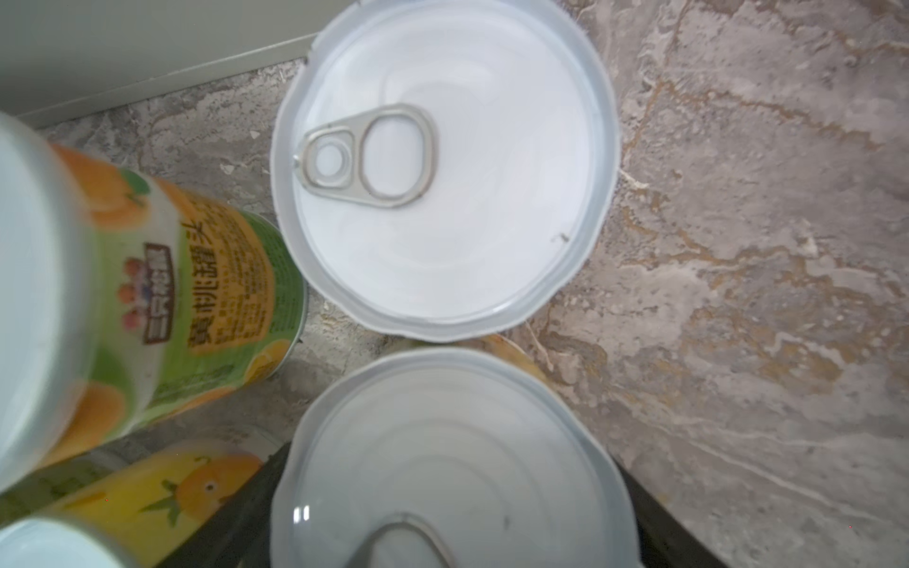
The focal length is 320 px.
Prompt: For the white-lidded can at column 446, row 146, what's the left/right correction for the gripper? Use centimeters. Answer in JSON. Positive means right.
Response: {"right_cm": 0.4}

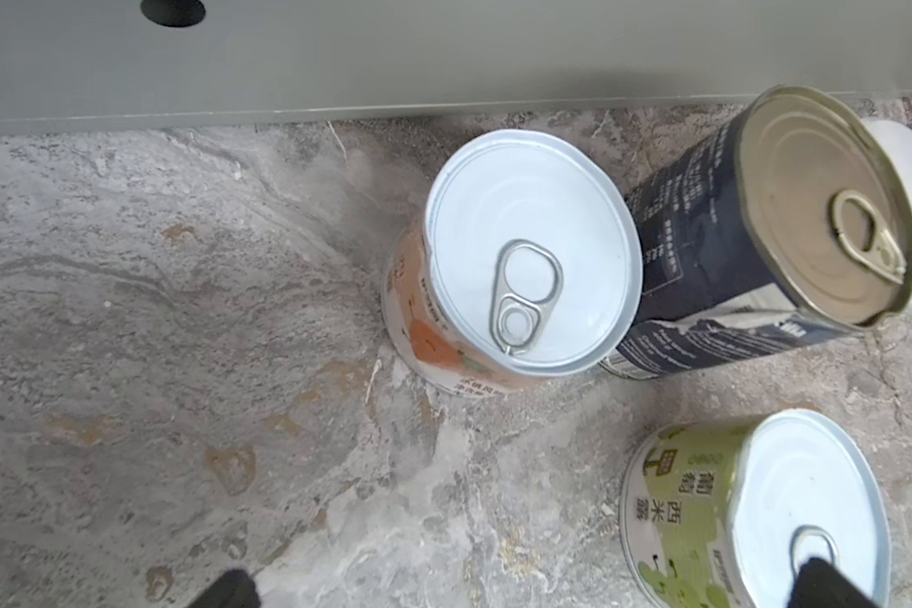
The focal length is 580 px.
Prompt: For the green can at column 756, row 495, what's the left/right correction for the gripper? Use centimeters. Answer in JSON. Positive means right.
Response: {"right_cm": 7.9}

